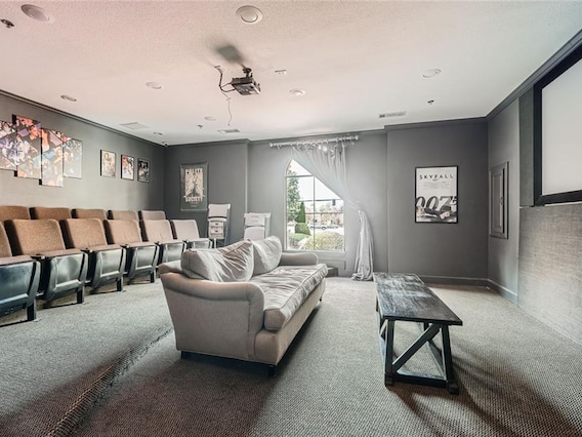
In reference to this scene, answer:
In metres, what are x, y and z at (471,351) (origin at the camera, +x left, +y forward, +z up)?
(-1.51, 2.54, -1.12)

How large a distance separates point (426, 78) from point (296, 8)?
6.55 ft

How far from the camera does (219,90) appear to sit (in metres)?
3.79

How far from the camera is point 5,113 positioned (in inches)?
149

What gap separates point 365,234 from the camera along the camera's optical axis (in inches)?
219

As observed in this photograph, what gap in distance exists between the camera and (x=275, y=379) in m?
2.02

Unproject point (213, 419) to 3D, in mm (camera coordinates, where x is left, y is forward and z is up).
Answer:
(429, 1592, -1102)

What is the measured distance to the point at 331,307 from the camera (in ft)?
12.1

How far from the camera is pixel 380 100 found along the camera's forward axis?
4178 mm

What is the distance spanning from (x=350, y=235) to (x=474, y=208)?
6.90 ft

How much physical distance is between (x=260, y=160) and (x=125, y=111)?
2725 mm

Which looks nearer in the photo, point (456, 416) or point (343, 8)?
point (456, 416)

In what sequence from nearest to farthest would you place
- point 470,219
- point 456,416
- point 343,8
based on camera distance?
1. point 456,416
2. point 343,8
3. point 470,219

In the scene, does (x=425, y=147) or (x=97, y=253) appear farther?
(x=425, y=147)

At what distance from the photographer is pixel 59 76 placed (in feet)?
10.9

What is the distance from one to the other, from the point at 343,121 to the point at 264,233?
2596 millimetres

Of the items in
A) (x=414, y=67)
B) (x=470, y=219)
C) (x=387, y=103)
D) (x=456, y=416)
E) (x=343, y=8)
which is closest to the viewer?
(x=456, y=416)

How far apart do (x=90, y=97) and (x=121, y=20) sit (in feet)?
6.95

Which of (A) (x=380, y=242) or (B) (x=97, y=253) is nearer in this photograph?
(B) (x=97, y=253)

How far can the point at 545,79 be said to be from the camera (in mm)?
3346

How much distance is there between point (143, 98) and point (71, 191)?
2.12 meters

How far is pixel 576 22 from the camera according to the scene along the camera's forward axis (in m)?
2.55

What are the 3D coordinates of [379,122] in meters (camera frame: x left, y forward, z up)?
(-1.53, 5.19, 1.67)
